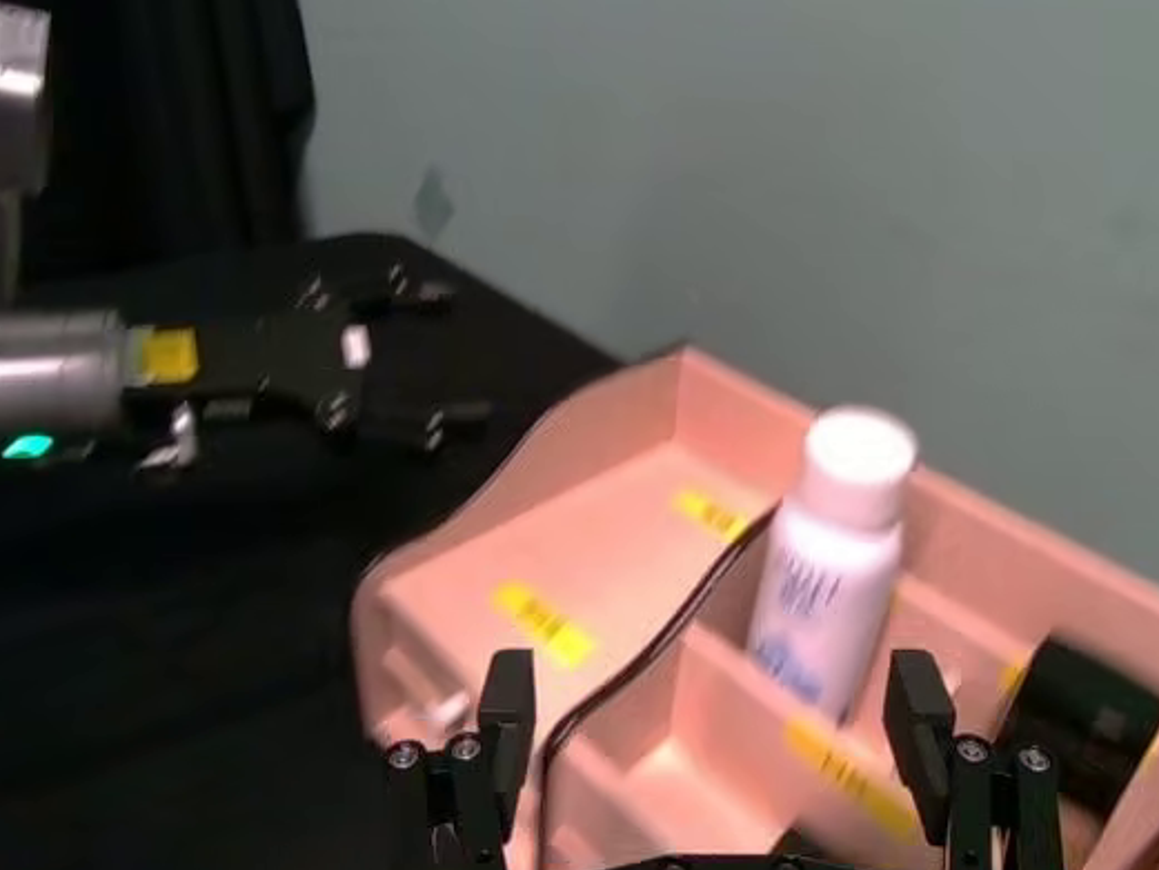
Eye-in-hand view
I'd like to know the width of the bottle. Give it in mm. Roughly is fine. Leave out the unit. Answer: 43
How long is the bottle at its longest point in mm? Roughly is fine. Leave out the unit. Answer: 103
